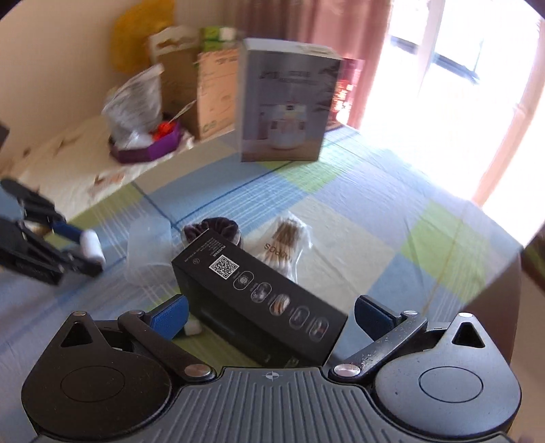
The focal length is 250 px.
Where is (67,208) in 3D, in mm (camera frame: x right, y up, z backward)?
(-667, 94, -642)

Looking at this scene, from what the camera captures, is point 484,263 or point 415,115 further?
point 415,115

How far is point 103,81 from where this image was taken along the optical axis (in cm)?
102.3

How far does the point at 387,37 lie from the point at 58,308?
143.9cm

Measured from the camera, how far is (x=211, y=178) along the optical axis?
0.350 meters

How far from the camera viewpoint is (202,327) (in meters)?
0.212

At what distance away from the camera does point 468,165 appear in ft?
3.635

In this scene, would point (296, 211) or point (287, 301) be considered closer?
point (287, 301)

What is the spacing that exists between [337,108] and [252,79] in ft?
0.763

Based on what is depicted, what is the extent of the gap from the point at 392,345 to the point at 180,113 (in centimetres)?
105.4

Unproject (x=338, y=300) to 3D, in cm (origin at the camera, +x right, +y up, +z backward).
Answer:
(6.9, -6.4, -24.6)

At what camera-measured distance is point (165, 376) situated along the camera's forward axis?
2.04 inches

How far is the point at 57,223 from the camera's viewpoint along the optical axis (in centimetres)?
20.6

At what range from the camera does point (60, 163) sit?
80.6 centimetres

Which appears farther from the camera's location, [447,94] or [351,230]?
[447,94]

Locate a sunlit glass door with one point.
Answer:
[442,68]

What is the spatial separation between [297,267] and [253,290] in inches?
4.40

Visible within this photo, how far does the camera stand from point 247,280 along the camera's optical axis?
167 mm
